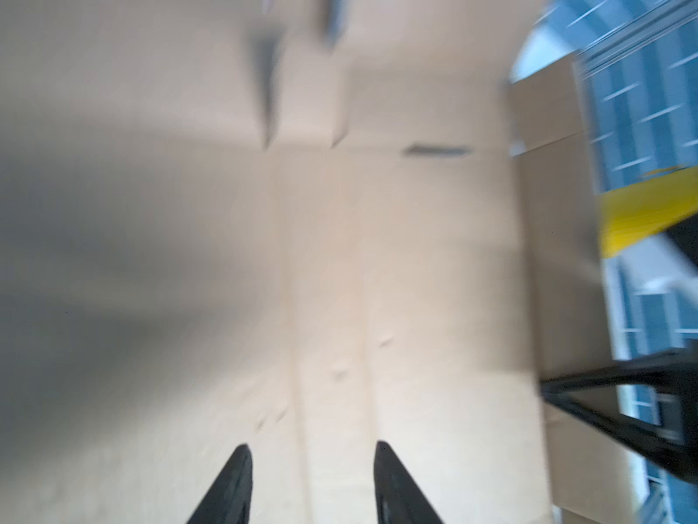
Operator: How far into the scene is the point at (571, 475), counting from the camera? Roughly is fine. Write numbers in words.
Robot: twenty-four centimetres
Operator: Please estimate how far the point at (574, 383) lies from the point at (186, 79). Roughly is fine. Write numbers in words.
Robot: thirty-two centimetres
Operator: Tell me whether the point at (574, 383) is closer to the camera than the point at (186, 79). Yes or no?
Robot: no
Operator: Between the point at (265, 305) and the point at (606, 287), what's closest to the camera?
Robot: the point at (265, 305)
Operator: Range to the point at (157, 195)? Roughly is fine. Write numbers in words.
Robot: fourteen centimetres
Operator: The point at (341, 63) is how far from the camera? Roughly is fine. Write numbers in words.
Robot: twenty-two centimetres
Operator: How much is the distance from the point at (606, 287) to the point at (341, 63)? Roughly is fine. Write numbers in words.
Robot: twenty-four centimetres
